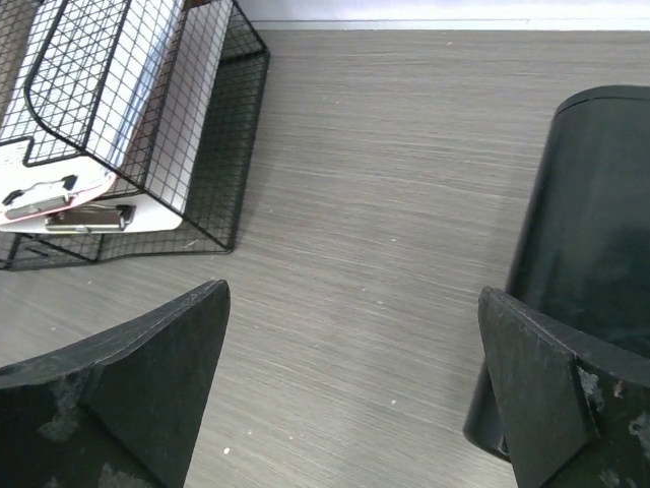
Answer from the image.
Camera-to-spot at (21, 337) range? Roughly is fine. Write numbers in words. Six hundred ten millimetres
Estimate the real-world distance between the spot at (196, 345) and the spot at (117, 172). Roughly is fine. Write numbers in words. Two hundred eighty-six millimetres
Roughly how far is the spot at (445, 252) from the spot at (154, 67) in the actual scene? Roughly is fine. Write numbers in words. Three hundred fifteen millimetres
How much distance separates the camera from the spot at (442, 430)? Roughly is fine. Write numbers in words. Three hundred fifty-six millimetres
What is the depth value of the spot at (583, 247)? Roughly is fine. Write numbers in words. Two hundred seven millimetres
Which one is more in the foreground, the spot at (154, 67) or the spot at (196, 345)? The spot at (196, 345)
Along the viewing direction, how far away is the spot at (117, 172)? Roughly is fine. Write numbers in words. Three hundred sixty-six millimetres
